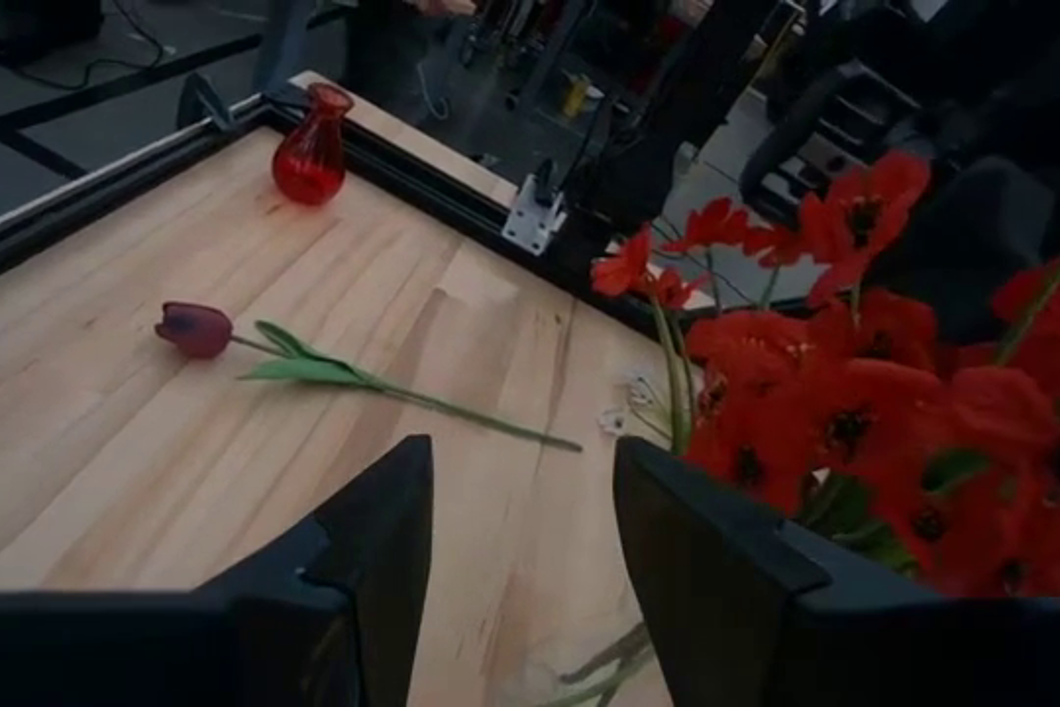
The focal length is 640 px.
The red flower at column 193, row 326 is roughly 4.3 centimetres across.
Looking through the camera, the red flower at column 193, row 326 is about 42.2 centimetres away.
